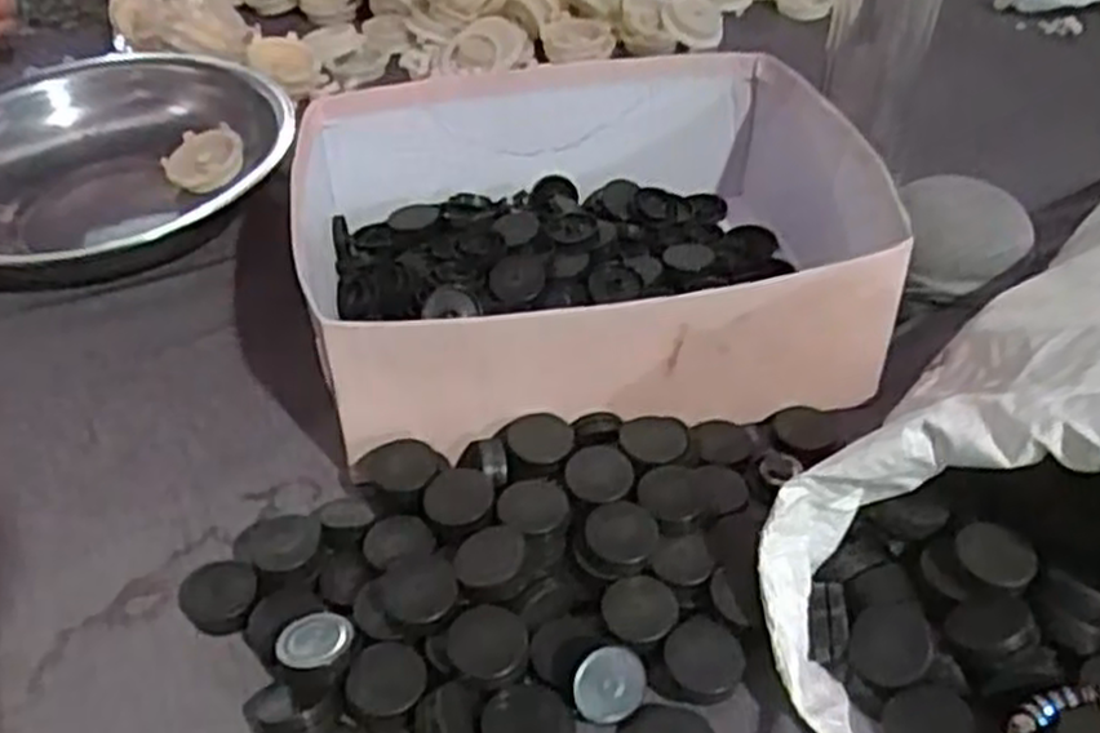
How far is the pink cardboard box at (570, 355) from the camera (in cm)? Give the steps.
Endpoints: (300, 293), (911, 221)
Real span ~ 35.7 cm
Span in the image = sqrt((911 - 300)**2 + (293 - 221)**2) = 615 px
Focal length ~ 980 px
Depth = focal length * real span / span in the image = 980 * 35.7 / 615 = 56.9 cm
